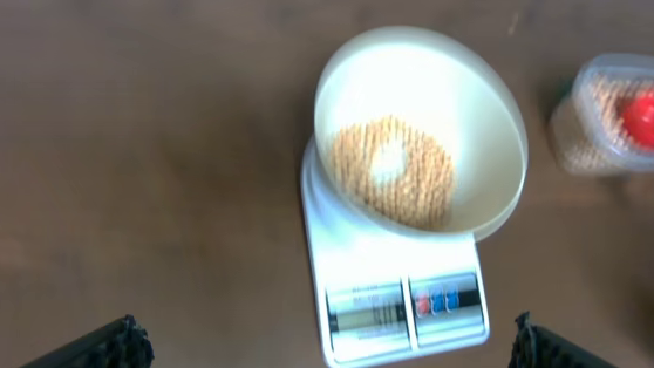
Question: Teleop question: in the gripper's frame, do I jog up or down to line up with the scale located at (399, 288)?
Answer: Down

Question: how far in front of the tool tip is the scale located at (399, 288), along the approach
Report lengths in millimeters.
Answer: 190 millimeters

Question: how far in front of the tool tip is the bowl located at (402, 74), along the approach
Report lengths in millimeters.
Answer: 269 millimeters

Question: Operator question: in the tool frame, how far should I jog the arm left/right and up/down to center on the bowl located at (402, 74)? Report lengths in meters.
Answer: 0.059 meters to the right / 0.035 meters up

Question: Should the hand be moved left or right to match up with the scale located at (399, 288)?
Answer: Right

